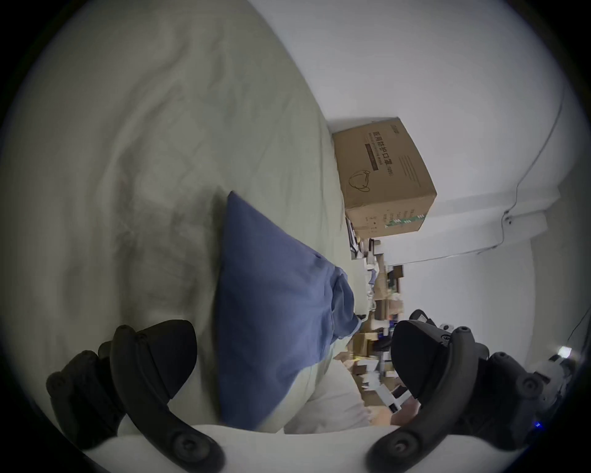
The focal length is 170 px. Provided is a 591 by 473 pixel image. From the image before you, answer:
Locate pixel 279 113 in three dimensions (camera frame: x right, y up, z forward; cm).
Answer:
(-3.1, 22.9, 27.2)

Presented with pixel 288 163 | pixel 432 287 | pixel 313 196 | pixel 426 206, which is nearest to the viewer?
pixel 288 163

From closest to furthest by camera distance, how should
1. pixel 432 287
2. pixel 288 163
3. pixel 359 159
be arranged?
pixel 288 163 → pixel 359 159 → pixel 432 287

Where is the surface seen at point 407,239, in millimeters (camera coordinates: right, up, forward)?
(2037, -35, 2796)

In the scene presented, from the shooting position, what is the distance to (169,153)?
3.53 inches

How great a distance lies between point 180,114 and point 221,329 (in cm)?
17.0

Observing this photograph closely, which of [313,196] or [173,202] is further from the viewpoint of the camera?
[313,196]

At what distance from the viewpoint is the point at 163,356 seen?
44 millimetres

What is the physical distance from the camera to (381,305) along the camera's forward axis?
7.691ft

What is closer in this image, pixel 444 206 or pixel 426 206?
pixel 426 206

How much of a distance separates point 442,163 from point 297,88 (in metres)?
1.592

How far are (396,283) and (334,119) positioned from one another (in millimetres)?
3079

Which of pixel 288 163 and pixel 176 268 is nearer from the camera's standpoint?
pixel 176 268

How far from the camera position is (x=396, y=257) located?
2.939 m

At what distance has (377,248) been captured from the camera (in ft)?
9.781

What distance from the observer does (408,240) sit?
109.98 inches

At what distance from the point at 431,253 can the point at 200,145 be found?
370.5 cm

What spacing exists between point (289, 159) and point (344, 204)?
639 millimetres

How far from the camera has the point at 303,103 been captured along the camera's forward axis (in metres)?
0.464

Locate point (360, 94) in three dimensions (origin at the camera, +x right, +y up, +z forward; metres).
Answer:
(0.373, 0.830, 0.745)

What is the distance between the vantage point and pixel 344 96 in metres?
0.777

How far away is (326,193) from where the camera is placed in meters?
0.483

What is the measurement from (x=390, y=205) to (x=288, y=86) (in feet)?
2.300
